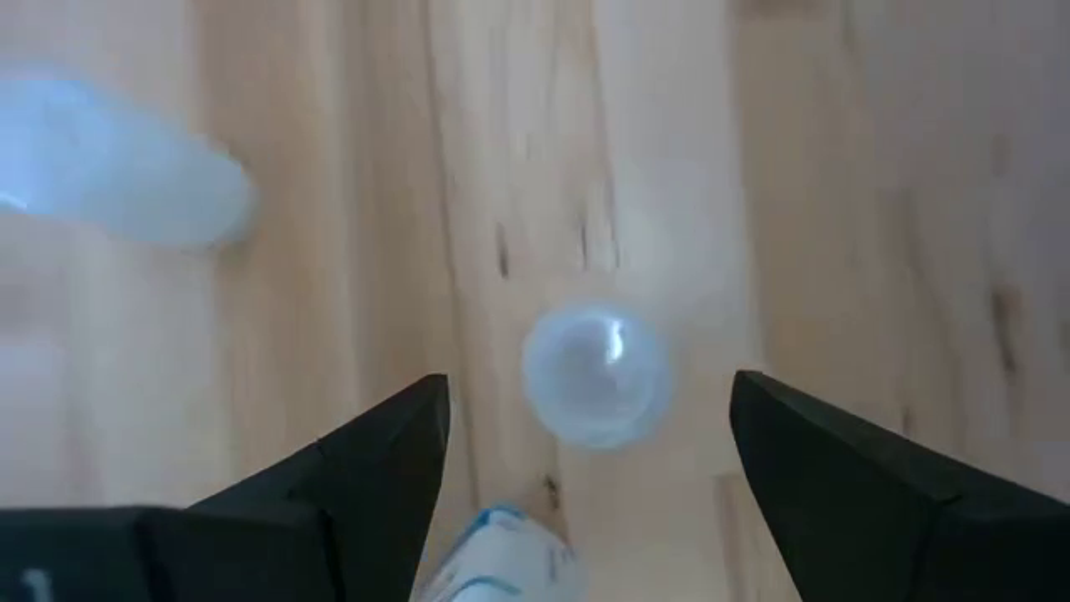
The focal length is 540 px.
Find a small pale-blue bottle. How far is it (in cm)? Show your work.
Position in the image: (597, 375)
Edge pixels: (524, 377), (672, 377)
Apparent span = 672 - 524 = 148 px
True span ≈ 4.8 cm
Distance = focal length × true span / apparent span = 540 × 4.8 / 148 = 17.5 cm
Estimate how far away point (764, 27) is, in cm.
17.6
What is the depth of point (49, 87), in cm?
11.1
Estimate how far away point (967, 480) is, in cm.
6.3
